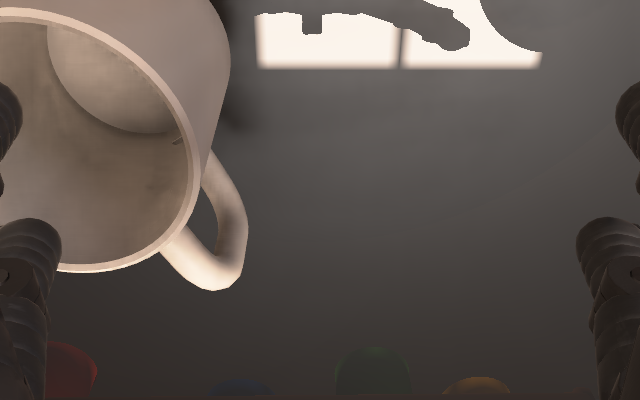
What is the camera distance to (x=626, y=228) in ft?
0.453

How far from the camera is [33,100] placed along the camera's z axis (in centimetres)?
19.0

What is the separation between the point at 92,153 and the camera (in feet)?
0.657

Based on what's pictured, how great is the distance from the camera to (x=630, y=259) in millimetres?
127

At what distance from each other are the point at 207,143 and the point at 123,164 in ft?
0.207

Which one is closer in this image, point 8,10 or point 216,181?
point 8,10

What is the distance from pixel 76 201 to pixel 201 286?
1.89 inches

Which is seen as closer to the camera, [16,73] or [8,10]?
[8,10]

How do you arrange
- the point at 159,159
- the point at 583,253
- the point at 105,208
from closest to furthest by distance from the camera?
the point at 583,253, the point at 105,208, the point at 159,159

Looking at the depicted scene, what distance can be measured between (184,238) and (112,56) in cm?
8.2

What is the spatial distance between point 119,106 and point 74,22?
0.098 m

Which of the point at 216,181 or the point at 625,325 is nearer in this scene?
the point at 625,325

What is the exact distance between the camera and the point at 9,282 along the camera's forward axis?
11.9 centimetres

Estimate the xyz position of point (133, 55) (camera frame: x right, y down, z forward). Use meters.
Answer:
(-0.041, -0.032, 0.124)

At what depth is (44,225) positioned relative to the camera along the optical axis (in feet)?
0.464

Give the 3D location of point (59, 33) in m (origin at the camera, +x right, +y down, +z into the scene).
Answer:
(-0.092, -0.059, 0.200)

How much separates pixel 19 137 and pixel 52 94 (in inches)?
1.17

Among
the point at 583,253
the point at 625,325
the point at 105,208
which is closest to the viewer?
the point at 625,325

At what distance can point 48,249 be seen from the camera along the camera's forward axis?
0.136m

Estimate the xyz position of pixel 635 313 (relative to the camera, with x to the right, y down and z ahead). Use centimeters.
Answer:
(6.3, 2.3, 11.2)

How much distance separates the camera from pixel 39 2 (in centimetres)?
12.3

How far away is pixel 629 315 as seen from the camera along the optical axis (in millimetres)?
113
